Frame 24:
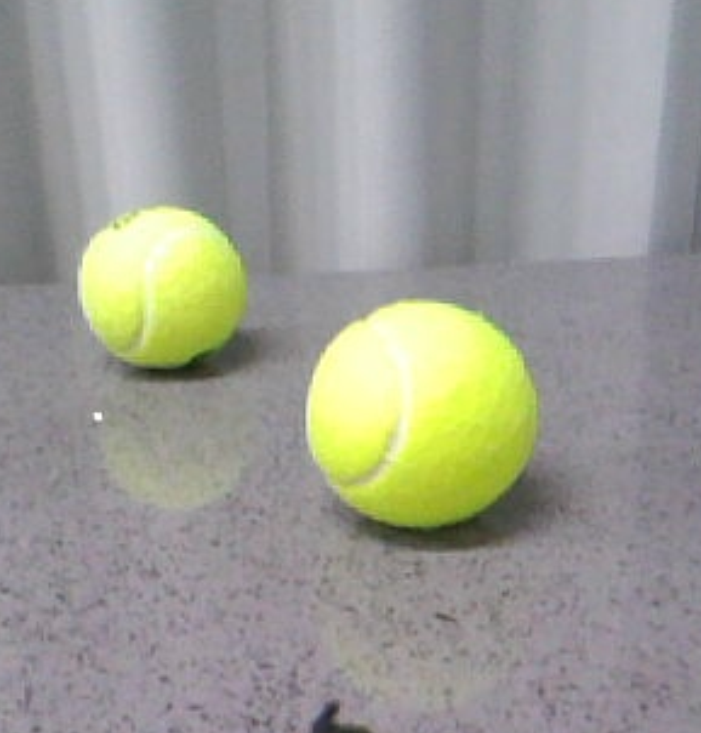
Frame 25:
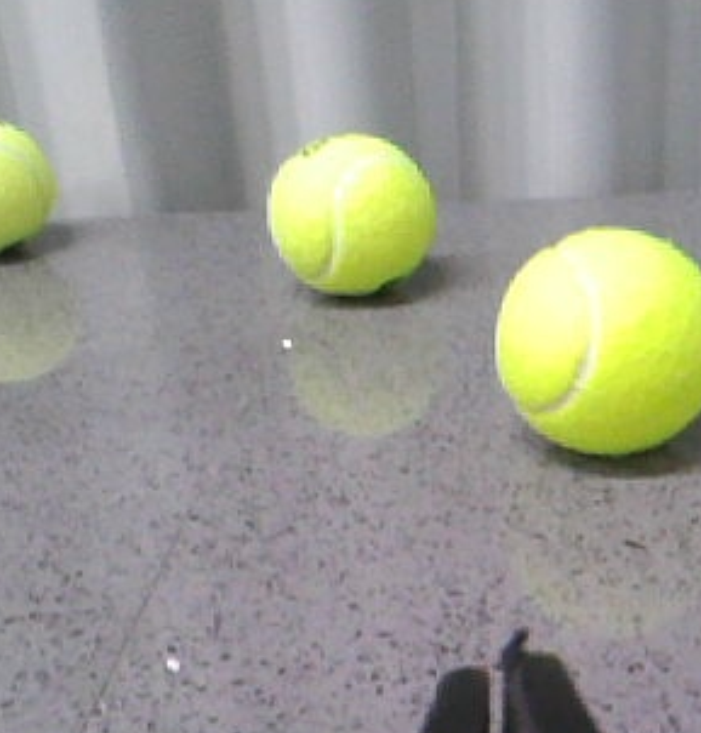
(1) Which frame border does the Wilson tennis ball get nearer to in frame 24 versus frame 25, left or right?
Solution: left
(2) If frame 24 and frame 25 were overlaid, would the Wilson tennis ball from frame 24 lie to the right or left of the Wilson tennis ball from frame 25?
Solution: left
